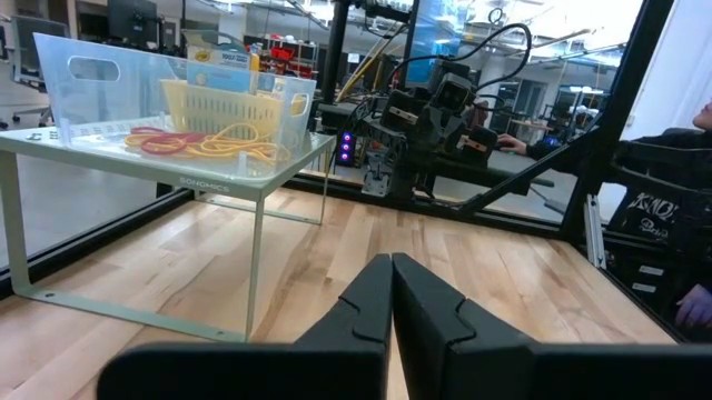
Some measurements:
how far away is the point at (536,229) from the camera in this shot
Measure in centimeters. about 75.6 cm
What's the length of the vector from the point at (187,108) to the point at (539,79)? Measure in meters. about 4.743 m
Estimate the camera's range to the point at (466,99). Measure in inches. about 22.9 in
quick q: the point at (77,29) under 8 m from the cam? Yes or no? yes
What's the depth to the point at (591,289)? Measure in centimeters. about 55.7 cm
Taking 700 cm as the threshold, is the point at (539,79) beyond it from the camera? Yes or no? no
